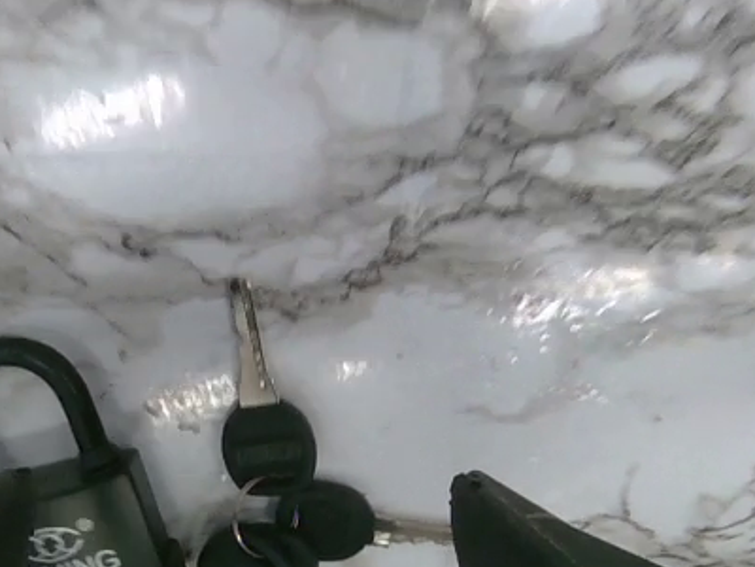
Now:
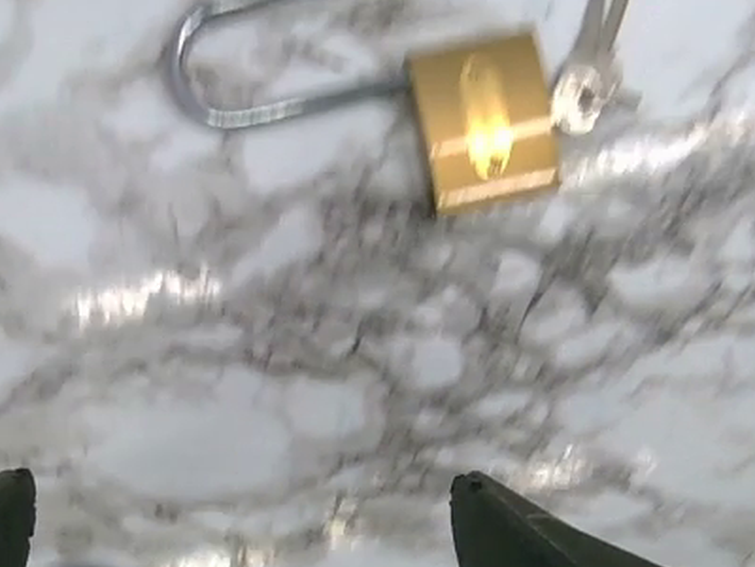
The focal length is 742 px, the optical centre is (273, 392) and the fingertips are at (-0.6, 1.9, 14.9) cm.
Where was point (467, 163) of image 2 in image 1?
out of view
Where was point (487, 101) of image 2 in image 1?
out of view
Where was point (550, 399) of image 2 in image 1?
[729, 74]
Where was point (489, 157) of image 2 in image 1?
out of view
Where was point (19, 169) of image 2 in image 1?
out of view
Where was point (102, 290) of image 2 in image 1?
out of view
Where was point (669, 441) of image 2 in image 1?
out of view
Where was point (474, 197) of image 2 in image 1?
out of view
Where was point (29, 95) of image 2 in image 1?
out of view
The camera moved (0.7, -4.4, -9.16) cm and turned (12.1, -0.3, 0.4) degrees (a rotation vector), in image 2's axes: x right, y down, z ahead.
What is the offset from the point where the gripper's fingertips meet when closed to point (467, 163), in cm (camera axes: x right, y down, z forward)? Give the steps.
Same point in image 1: out of view, so can't triangulate
Depth ≈ 25.6 cm
Right of the camera = (x - centre x) * depth / focal length = (467 - 273) * 25.6 / 742 = 6.7 cm
Down from the camera = (y - centre y) * depth / focal length = (163 - 392) * 25.6 / 742 = -7.9 cm
Offset = (right, down, depth) - fingertips = (6.7, -7.9, 25.6) - (-0.6, 1.9, 14.9) = (7.3, -9.8, 10.7) cm
Between the fingers? no
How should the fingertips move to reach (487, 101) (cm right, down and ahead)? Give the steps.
Same point in image 1: out of view, so can't triangulate
Depth ≈ 25.3 cm
Right of the camera = (x - centre x) * depth / focal length = (487 - 273) * 25.3 / 742 = 7.3 cm
Down from the camera = (y - centre y) * depth / focal length = (101 - 392) * 25.3 / 742 = -9.9 cm
Offset = (right, down, depth) - fingertips = (7.3, -9.9, 25.3) - (-0.6, 1.9, 14.9) = (7.9, -11.8, 10.4) cm
Between the fingers? no
